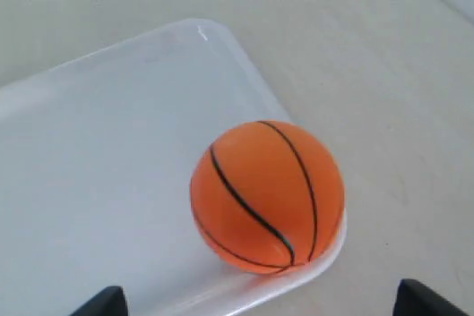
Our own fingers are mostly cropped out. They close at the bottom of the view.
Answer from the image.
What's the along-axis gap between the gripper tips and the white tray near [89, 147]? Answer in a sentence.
Moving straight along its axis, the tool tip reaches the level of the white tray after 13.6 cm.
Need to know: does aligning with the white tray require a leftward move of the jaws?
Yes.
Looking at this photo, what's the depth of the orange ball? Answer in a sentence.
The orange ball lies at roughly 14.6 cm from the camera.
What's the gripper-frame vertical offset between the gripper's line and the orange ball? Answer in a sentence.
The up/down move of the end effector in its own frame that lines it up with the orange ball is 2.4 cm up.
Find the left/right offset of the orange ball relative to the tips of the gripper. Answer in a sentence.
The horizontal offset in the image from the tool tip to the orange ball is 0.3 cm to the right.
